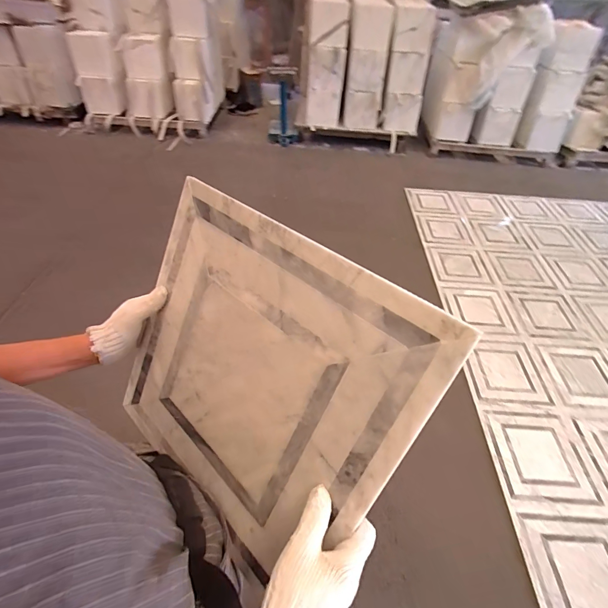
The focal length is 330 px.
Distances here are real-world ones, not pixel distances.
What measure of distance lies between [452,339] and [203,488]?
0.369 metres

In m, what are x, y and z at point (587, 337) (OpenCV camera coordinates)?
(1.552, 0.182, 1.792)

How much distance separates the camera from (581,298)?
1.993 meters

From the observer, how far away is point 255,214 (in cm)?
37.1

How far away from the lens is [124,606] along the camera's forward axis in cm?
18.0

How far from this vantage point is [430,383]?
26.7 centimetres

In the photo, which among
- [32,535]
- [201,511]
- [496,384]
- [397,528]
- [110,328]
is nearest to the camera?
[32,535]

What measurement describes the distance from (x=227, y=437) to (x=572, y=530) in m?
1.456

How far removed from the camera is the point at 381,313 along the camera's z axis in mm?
289

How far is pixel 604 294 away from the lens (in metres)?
2.052

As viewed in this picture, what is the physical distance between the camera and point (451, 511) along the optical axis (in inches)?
41.29

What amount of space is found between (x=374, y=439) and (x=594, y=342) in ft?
6.952

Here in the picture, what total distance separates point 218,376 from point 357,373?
0.670 ft

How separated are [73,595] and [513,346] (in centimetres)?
195.5

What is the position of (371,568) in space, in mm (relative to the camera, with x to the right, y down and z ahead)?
(218, 862, 1064)

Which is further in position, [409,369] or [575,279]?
[575,279]

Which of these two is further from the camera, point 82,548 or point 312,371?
point 312,371

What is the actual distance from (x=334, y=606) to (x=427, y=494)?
3.159ft

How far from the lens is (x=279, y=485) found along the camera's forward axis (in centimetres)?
36.3

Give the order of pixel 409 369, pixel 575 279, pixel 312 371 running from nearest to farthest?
pixel 409 369 < pixel 312 371 < pixel 575 279

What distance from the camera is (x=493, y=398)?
1519mm

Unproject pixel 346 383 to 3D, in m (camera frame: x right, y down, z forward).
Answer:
(0.040, 0.076, 0.312)

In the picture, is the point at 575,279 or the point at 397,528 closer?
the point at 397,528
